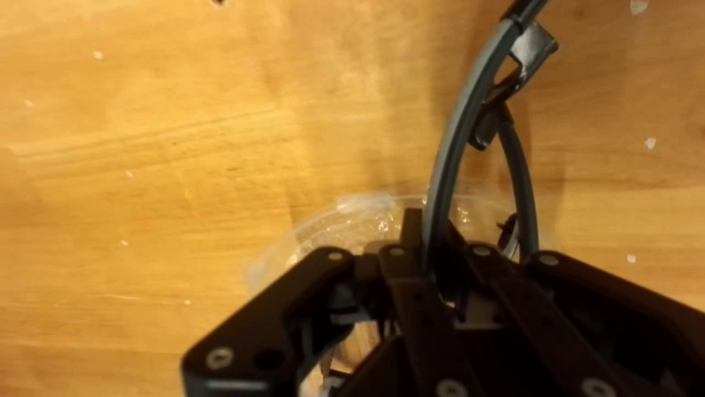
is the point at (456, 67) nearer to camera compared to the point at (92, 291)
Write 1 for yes and 0 for no.
1
camera to the point at (61, 96) distance pls
Measure in meters.
0.313 m
The point at (297, 207) and the point at (22, 293): which one is nearer to the camera?
the point at (297, 207)
